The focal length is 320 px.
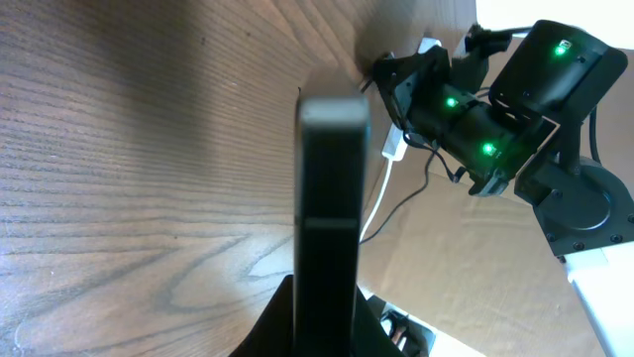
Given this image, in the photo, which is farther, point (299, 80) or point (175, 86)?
point (299, 80)

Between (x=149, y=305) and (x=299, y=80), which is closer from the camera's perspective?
(x=149, y=305)

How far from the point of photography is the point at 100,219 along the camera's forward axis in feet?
0.596

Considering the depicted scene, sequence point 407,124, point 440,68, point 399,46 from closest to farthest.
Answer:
point 440,68
point 407,124
point 399,46

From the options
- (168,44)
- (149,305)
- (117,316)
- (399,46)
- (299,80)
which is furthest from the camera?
(399,46)

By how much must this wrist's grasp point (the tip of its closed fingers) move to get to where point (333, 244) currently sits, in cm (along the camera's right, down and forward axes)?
(0.3, -2.2, -3.7)

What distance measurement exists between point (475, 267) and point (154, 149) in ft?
2.946

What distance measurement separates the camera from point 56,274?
172mm

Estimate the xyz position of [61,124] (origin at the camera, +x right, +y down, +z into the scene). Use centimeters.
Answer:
(-12.1, -2.6, 15.0)

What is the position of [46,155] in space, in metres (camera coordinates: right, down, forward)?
(-0.128, -0.011, 0.149)

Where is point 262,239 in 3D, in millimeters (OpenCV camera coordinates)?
(-59, 62, 333)

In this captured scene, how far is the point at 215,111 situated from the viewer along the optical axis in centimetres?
22.4

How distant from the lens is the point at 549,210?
23.7cm

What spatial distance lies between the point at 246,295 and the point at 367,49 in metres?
0.311

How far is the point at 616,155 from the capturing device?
0.745 m

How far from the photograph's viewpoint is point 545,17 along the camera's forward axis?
2.463 feet

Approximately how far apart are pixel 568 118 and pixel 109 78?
301 mm

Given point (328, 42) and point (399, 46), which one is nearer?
point (328, 42)

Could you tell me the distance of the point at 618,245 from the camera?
22.5 centimetres

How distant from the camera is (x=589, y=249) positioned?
9.14 inches

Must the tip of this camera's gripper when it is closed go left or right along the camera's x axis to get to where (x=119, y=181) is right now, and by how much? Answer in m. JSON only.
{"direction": "left", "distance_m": 0.114}

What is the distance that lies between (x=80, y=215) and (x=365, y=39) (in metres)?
0.320

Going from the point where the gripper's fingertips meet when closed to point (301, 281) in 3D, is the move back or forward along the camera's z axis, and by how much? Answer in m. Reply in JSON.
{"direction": "back", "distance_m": 0.035}

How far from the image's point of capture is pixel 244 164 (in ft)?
0.883

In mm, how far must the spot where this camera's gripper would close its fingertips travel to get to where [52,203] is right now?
148

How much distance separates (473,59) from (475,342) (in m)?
0.815

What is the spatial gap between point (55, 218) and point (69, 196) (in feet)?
0.041
